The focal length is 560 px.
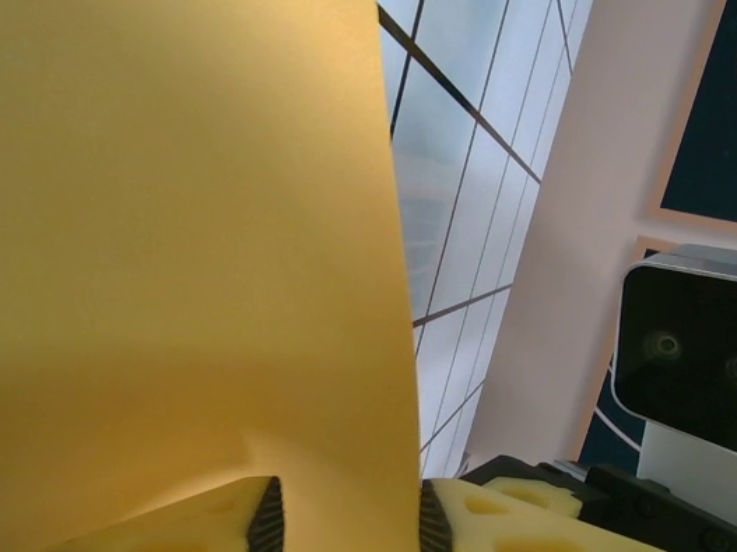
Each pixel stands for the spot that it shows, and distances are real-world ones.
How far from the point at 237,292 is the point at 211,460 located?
0.032 m

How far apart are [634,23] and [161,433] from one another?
0.611 meters

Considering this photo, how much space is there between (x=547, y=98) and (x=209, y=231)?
0.397m

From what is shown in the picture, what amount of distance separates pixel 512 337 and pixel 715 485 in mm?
460

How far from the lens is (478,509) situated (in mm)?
79

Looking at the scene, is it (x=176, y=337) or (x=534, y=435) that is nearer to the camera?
(x=176, y=337)

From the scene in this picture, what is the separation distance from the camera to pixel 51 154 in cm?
6.9

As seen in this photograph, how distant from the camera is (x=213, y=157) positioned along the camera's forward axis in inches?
3.62

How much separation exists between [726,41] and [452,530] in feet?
2.029

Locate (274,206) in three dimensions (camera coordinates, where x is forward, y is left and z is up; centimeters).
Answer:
(10.3, 1.8, 1.3)

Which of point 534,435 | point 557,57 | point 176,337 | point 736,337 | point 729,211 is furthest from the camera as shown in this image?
point 534,435

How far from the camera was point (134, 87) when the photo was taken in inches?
3.07

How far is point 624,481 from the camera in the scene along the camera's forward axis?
14.6 centimetres

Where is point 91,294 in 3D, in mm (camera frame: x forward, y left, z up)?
(78, 40, -3)

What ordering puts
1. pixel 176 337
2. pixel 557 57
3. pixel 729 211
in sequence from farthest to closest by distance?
pixel 729 211
pixel 557 57
pixel 176 337

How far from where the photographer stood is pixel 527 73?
0.341 m

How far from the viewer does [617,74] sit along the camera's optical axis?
22.03 inches

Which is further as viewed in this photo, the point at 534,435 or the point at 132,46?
the point at 534,435

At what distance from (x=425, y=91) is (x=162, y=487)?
15.4 cm

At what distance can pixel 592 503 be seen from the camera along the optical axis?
0.137 meters

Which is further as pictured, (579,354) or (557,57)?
(579,354)

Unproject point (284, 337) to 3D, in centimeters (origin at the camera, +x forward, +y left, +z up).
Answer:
(10.9, 1.7, -1.2)

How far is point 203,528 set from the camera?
6.9 cm
